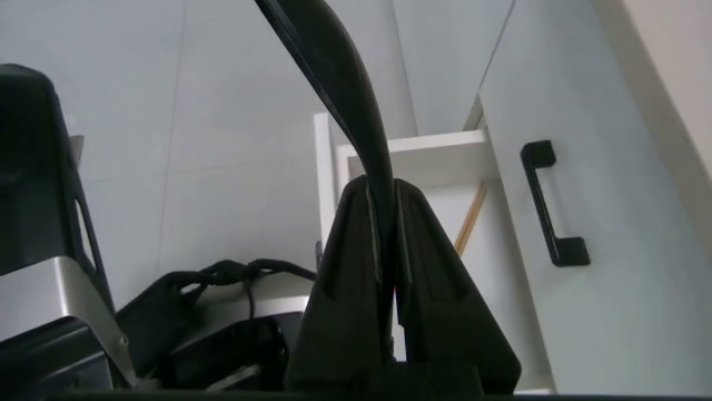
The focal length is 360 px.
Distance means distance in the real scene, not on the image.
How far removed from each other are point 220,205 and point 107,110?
1.924ft

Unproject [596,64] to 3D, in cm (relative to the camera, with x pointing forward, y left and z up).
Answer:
(23.0, -15.3, 8.5)

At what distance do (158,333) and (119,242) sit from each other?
506 millimetres

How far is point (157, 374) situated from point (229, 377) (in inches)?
5.57

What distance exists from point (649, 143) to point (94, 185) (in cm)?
137.0

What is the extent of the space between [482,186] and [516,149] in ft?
0.714

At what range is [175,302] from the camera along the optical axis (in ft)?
2.356

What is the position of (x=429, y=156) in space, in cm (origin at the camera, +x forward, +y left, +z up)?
(49.5, -10.1, 5.7)

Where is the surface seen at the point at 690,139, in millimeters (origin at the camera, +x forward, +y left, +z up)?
(166, -152, 27)

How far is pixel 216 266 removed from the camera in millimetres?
789

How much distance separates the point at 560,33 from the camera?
266 millimetres

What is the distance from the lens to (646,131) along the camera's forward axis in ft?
0.639

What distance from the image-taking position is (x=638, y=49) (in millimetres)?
189

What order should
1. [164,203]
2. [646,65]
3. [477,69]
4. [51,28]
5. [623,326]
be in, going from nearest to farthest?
[646,65]
[623,326]
[477,69]
[164,203]
[51,28]

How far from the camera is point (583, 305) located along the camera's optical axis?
0.279 meters

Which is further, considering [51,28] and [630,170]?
[51,28]

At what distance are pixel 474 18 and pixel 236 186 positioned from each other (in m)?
0.827

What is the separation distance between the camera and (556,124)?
287 mm

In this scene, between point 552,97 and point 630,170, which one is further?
point 552,97

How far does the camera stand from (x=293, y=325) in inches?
29.23

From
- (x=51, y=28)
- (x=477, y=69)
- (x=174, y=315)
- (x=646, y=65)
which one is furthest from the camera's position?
(x=51, y=28)

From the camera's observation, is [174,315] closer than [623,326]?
No

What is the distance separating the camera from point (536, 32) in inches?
11.76
